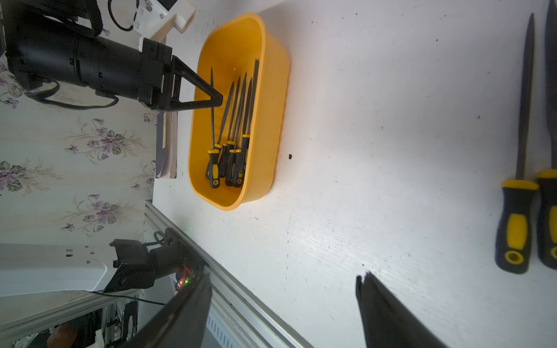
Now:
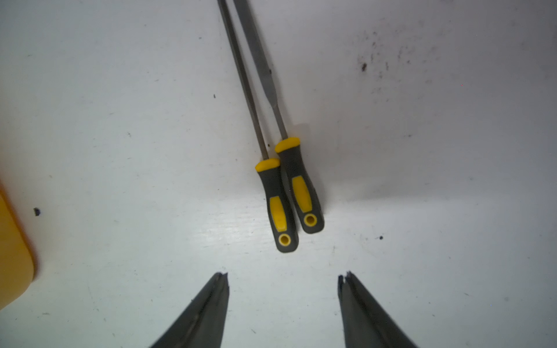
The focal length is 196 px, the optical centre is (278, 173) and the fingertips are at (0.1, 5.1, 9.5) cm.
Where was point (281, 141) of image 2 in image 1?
[549, 170]
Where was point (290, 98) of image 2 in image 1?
out of view
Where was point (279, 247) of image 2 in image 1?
[500, 261]
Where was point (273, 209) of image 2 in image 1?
[511, 225]
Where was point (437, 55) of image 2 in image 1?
out of view
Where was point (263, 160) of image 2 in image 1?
[516, 179]
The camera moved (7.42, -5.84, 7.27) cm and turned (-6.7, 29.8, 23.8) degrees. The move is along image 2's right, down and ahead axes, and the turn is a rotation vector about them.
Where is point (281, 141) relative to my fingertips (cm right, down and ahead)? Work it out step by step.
In image 1: (549, 170)
Lens distortion: small
Without the rotation = (549, 170) rotated by (6.7, -29.8, -23.8) degrees = (354, 96)
Parallax in x = 354 - 281 = 73 px
Pixels from centre = 354 - 278 = 76 px
Depth = (focal length * move right - pixels from centre * move ahead) / parallax = (196 * 7.42 - 76 * 7.27) / 73 = (1454.32 - 552.52) / 73 = 901.8 / 73 = 12.4 cm
Right of the camera ≈ 0.2 cm
Down from the camera ≈ -1.8 cm
From the fingertips = (right, down, depth) - fingertips = (0.2, -1.8, 12.4) - (0.1, 5.1, 9.5) = (0.1, -6.9, 2.9) cm
Would the fingertips close on that exact spot? no
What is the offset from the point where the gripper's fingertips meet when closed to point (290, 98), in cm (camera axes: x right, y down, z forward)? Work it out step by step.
In image 1: out of view, so can't triangulate
Estimated depth ≈ 12.1 cm
Right of the camera ≈ 0.8 cm
Down from the camera ≈ -4.3 cm
From the fingertips = (right, down, depth) - fingertips = (0.8, -4.3, 12.1) - (0.1, 5.1, 9.5) = (0.7, -9.4, 2.6) cm
Would the fingertips close on that exact spot? no
